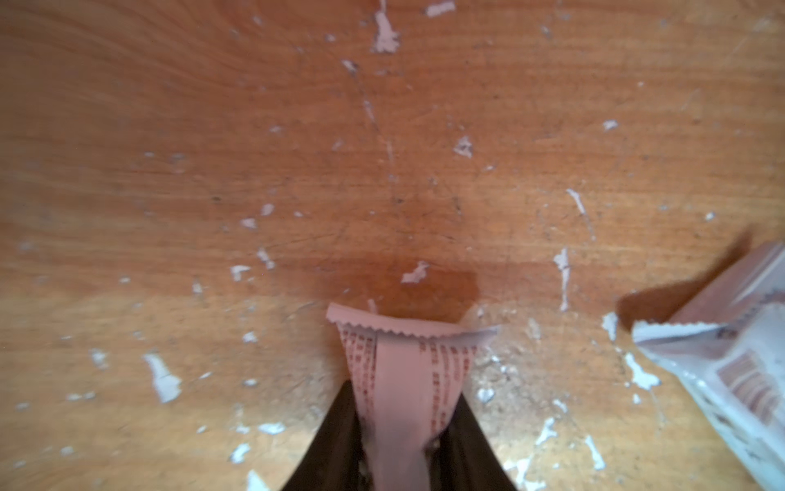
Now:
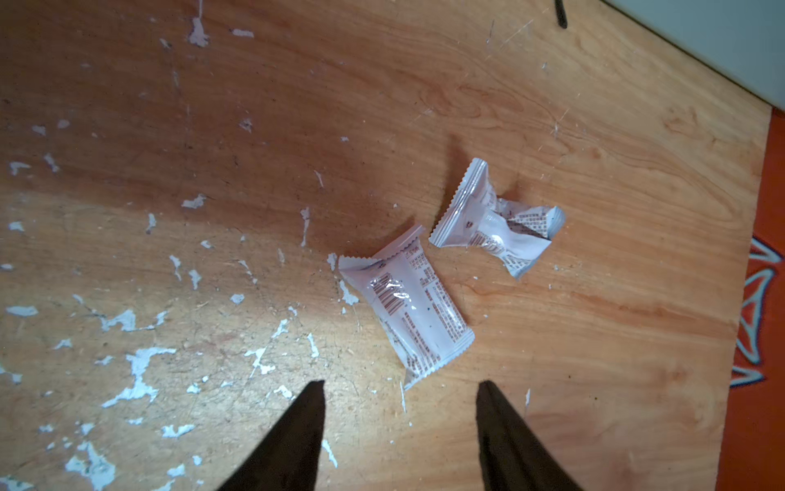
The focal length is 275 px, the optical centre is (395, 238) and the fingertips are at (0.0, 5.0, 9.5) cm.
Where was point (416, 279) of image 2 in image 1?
out of view
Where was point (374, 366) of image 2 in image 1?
[695, 481]
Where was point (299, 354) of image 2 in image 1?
[576, 466]
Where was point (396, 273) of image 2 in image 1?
[766, 349]
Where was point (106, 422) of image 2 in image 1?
out of view
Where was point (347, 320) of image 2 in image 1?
[643, 413]
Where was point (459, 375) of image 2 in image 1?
out of view
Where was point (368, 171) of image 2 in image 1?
[655, 169]
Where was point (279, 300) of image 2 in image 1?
[539, 392]
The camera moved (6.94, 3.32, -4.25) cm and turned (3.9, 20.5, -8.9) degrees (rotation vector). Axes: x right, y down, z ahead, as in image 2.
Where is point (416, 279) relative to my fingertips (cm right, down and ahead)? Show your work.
In image 1: out of view, so can't triangulate
Estimated depth ≈ 16.0 cm
Right of the camera ≈ 1.2 cm
Down from the camera ≈ 2.2 cm
Offset = (right, down, depth) − fingertips = (1.2, 2.2, 16.0) − (0.0, 5.0, 9.5) = (1.2, -2.8, 6.5) cm
Between the fingers? no
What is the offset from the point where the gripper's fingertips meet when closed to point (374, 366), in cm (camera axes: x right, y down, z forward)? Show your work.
In image 1: (695, 481)
Lens distortion: small
Corrected for the turn = (695, 481) rotated by (-3.9, -20.5, 8.9) degrees = (514, 482)
Shift in x = 514 − 374 = 140 px
Pixels from centre = 514 − 395 = 119 px
Depth = (focal length × move right − pixels from centre × move ahead) / shift = (275 × 6.94 − 119 × (-4.25)) / 140 = (1908.5 − (-505.75)) / 140 = 2414.25 / 140 = 17.2 cm
Right of the camera ≈ -1.4 cm
Down from the camera ≈ 7.6 cm
Offset = (right, down, depth) − fingertips = (-1.4, 7.6, 17.2) − (0.0, 5.0, 9.5) = (-1.4, 2.6, 7.7) cm
Between the fingers? no
